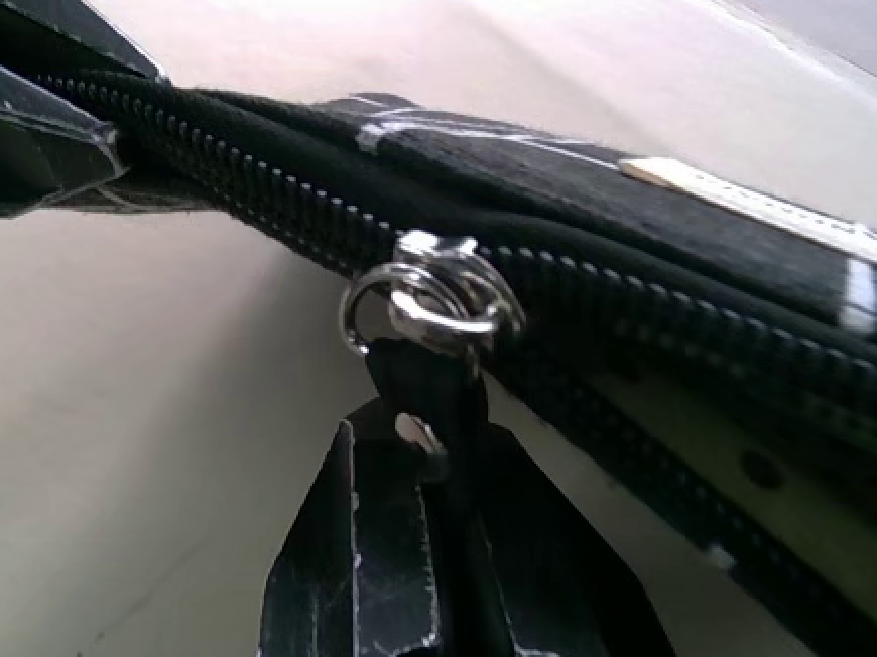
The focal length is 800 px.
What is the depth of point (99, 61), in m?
0.101
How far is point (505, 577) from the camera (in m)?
0.063
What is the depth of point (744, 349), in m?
0.063
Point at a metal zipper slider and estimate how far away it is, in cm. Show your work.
Pixel: (454, 305)
Opposite edges: (350, 288), (520, 309)
Size in the image = sqrt((520 - 350)**2 + (309 - 288)**2) = 171 px
Physical size ~ 1.6 cm
Distance from the camera = focal length * physical size / size in the image = 800 * 1.6 / 171 = 7.5 cm
